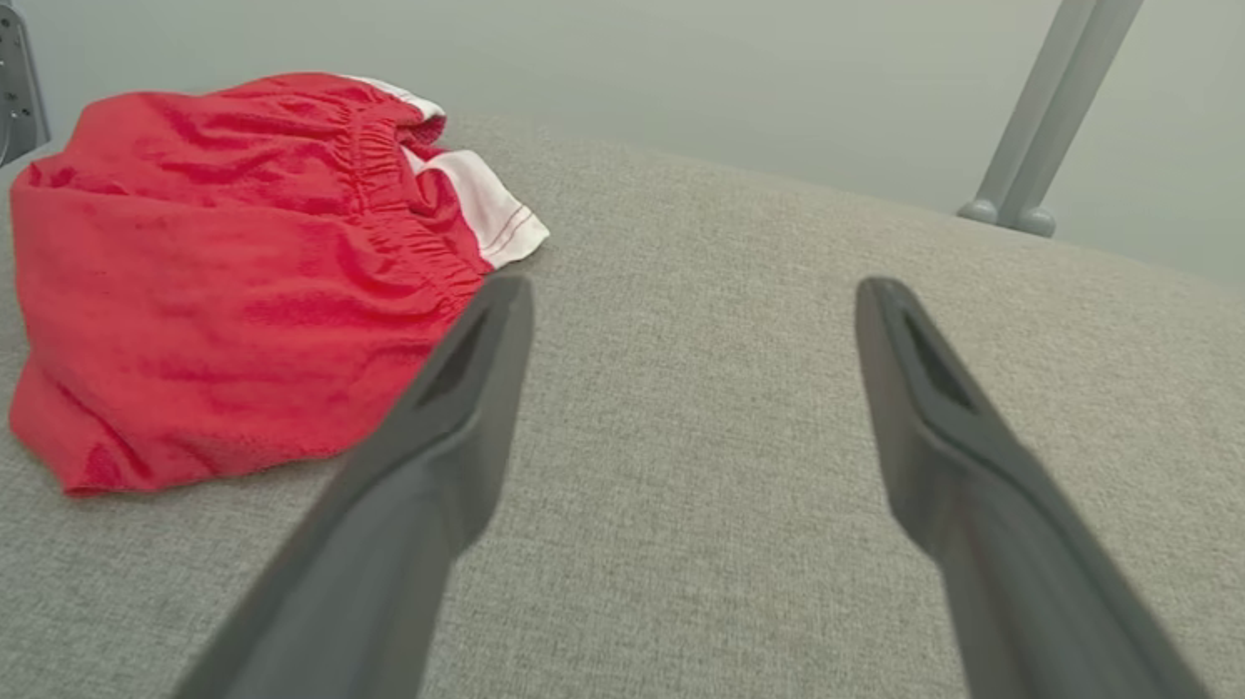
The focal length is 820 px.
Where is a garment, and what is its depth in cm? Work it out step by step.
Location: (262, 241)
Endpoints: (22, 307), (539, 242)
Size in pixels = √((539 − 22)² + (307 − 242)²) = 521 px
Actual size ≈ 16.6 cm
Depth = focal length × actual size / size in pixels = 820 × 16.6 / 521 = 26.1 cm
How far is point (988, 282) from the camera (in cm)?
39.6
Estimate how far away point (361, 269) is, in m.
0.26
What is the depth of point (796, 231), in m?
0.40
